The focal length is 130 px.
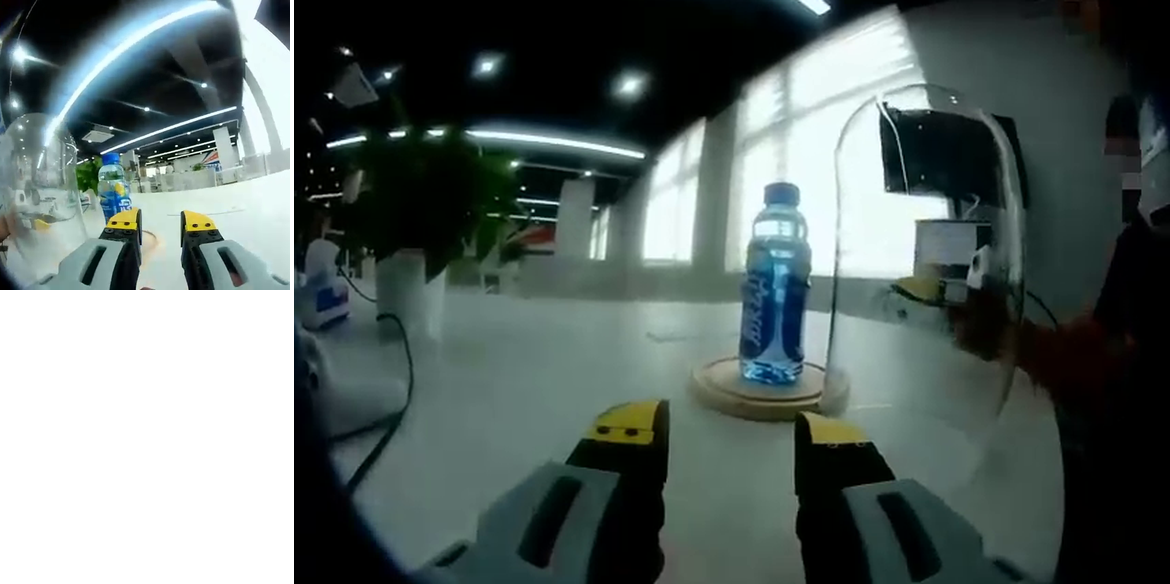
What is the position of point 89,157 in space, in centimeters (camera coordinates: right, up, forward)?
(-253.8, -56.4, 537.7)

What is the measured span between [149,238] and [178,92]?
3143 millimetres

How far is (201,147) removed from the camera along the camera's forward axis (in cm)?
476.3

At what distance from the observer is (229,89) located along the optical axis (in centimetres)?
263.3

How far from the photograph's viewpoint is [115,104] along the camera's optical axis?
314.4 cm

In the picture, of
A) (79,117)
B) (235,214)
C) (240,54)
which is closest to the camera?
(235,214)

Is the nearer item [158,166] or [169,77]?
[169,77]

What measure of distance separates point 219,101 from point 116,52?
9.968 ft

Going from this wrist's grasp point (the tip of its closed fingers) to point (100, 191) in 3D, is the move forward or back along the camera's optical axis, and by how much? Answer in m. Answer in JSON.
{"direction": "forward", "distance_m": 0.120}

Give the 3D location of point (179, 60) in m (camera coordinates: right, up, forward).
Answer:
(0.617, 1.655, 2.034)

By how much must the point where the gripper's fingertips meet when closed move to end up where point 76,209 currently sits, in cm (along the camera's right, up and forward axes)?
(-13.2, -3.4, 2.8)

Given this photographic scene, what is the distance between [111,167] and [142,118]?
3645 millimetres

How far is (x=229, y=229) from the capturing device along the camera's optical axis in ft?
0.671

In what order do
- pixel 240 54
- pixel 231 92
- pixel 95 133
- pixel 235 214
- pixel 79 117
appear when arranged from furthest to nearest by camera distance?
pixel 95 133, pixel 79 117, pixel 231 92, pixel 240 54, pixel 235 214

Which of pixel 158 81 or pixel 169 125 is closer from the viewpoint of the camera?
pixel 158 81

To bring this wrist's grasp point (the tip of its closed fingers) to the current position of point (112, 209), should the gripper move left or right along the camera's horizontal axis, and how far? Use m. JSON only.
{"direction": "left", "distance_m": 0.097}

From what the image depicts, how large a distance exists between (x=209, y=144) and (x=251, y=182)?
14.781ft

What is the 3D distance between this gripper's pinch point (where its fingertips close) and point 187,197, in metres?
0.699

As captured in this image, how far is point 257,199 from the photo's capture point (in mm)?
311

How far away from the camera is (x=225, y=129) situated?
4.318 meters

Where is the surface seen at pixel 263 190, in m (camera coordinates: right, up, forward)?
(0.528, -0.209, 0.366)

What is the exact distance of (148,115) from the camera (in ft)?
12.147

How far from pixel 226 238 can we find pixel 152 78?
2.834m

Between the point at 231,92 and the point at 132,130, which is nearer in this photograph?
the point at 231,92

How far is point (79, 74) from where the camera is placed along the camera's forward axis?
200.6 cm

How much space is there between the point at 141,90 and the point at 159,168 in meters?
3.122

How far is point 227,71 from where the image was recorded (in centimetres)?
210.1
